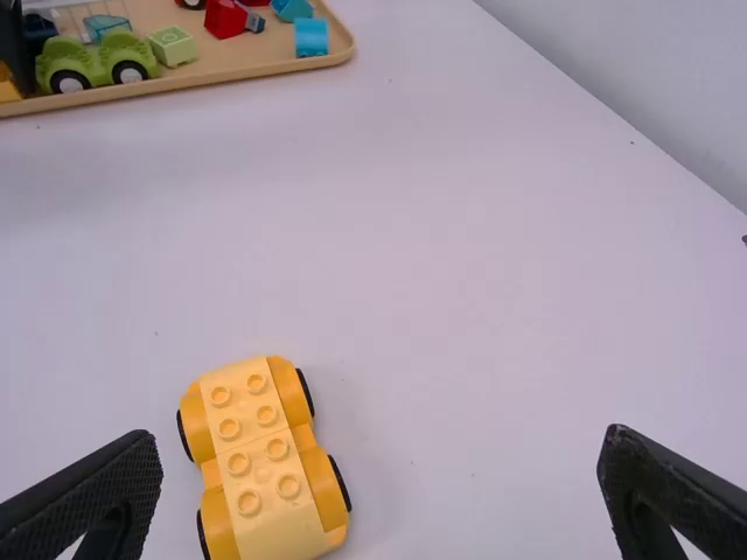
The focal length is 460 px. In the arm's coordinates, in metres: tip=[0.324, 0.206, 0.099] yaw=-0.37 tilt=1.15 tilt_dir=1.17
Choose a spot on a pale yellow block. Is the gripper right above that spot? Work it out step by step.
Pale yellow block: at (276, 519)
Spot straight below the gripper: below the picture
Gap right in the picture ≈ -0.034 m
Gap up in the picture ≈ 0.009 m
Picture right, in the arm's axes = (cos(yaw), sin(yaw)) = (cos(-0.37), sin(-0.37)) = (0.932, -0.362)
Picture up, in the arm's axes = (-sin(yaw), cos(yaw)) = (0.362, 0.932)
Move = gap right · picture right + gap up · picture up = -0.034 · (0.932, -0.362) + 0.009 · (0.362, 0.932) = (-0.028, 0.021) m
Target = tip + move = (0.324, 0.206) + (-0.028, 0.021) = (0.296, 0.227) m
Length of the move = √((-0.028)² + 0.021²) = 0.035 m
Lined up (within 0.02 m)? 0.035 ≥ 0.02, so no
